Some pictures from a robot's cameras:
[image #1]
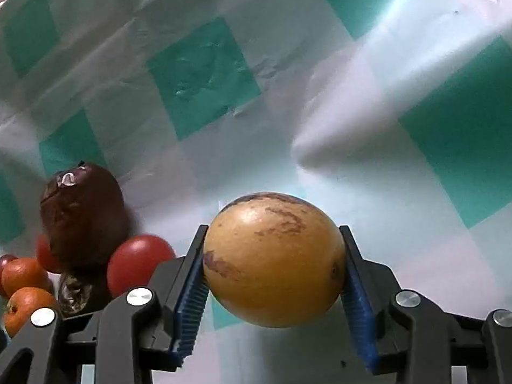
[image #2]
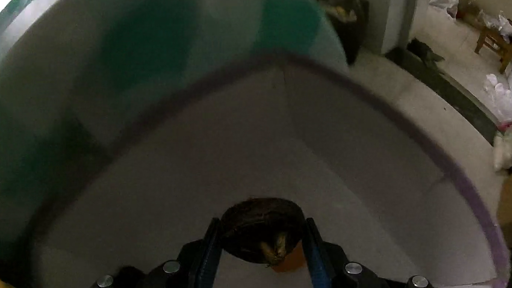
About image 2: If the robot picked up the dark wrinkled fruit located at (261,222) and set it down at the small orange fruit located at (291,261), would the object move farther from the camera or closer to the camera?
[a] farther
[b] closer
[a]
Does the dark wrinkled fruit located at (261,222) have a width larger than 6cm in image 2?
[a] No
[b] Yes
[a]
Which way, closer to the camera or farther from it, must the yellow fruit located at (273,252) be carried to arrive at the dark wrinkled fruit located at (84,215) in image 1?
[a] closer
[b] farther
[b]
